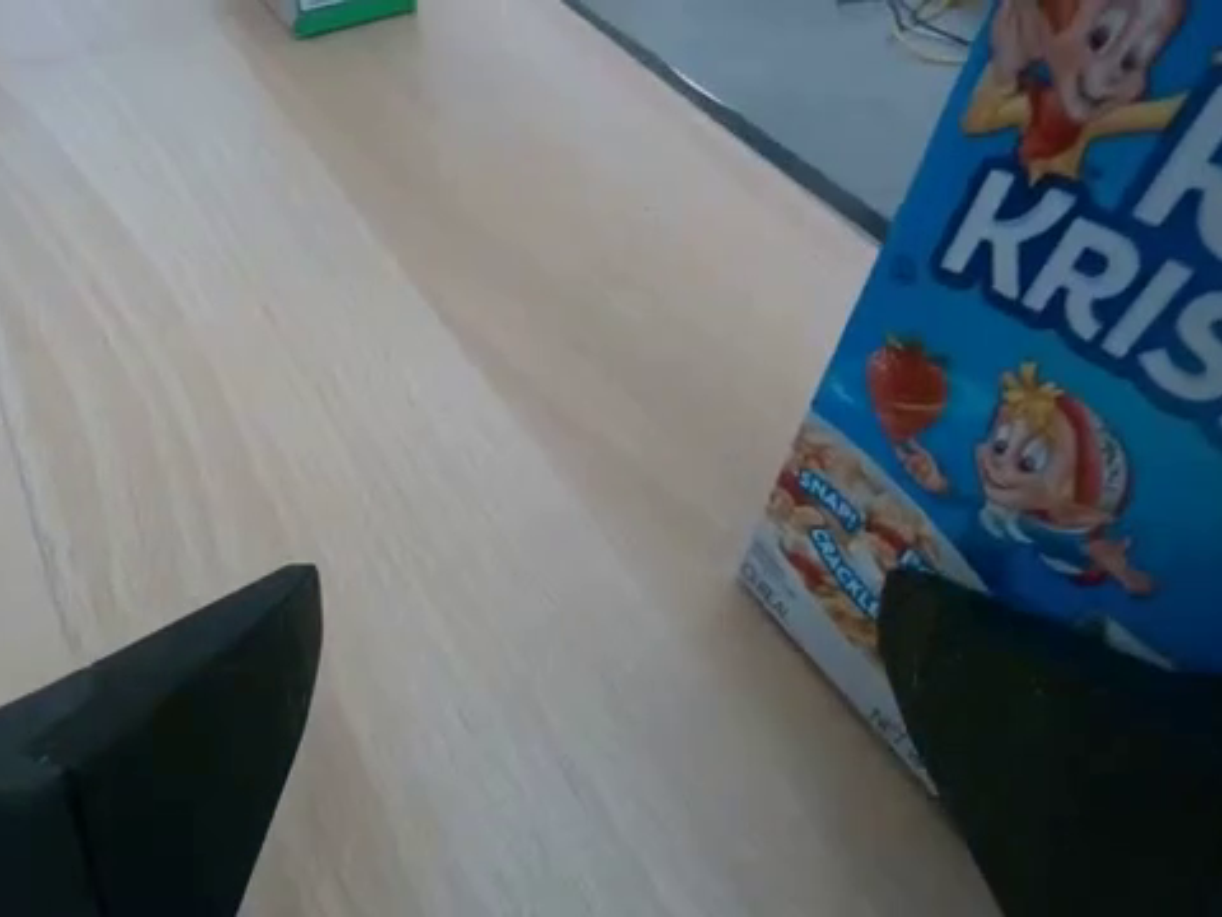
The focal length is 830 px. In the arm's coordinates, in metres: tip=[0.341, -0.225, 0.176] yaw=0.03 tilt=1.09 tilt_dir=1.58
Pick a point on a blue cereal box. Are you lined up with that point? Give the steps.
Blue cereal box: pixel (1065, 447)
Going straight down, the gripper lands at: (592, 699)
Gap right in the image ~ 0.041 m
Gap up in the image ~ -0.003 m
Image right, in the arm's axes = (cos(yaw), sin(yaw)) = (cos(0.03), sin(0.03)) = (1.000, 0.030)
Image up, in the arm's axes = (-sin(yaw), cos(yaw)) = (-0.030, 1.000)
Move = gap right * image right + gap up * image up = 0.041 * (1.000, 0.030) + (-0.003) * (-0.030, 1.000) = (0.041, -0.002) m
Target = tip + move = (0.341, -0.225) + (0.041, -0.002) = (0.382, -0.227) m
Length of the move = sqrt(0.041**2 + (-0.002)**2) = 0.041 m
Lined up (within 0.02 m)? 0.041 >= 0.02, so no
